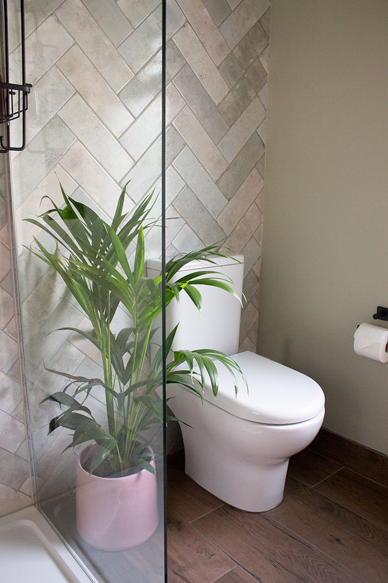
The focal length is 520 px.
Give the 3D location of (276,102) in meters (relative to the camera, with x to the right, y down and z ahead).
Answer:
(0.36, -0.82, 2.27)

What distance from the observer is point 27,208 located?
147 cm

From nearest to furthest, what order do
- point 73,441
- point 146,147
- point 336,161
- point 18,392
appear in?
point 146,147
point 73,441
point 18,392
point 336,161

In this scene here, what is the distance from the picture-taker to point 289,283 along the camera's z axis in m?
2.34

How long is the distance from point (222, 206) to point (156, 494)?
1.37m

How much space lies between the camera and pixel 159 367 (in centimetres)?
105

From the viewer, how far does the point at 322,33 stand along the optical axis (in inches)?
80.9

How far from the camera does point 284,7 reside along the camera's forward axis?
2.18m

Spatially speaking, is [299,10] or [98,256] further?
[299,10]

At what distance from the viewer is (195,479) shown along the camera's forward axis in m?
2.09

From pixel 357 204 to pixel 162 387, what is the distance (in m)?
1.30

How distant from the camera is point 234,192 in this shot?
2.27 meters

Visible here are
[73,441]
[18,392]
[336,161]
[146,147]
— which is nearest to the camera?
[146,147]

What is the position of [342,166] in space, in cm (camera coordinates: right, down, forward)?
(58, -49, 205)

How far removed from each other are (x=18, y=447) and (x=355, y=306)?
1.37 meters

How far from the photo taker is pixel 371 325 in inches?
77.7

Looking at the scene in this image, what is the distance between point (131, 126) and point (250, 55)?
140cm

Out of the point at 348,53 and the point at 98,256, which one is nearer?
the point at 98,256

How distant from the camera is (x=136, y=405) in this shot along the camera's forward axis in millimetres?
1135

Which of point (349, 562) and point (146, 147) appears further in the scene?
point (349, 562)

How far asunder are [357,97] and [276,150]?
432 millimetres

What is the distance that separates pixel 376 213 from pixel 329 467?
1.07 meters

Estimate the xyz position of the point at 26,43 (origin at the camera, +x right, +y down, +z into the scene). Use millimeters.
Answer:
(-425, -628, 1324)
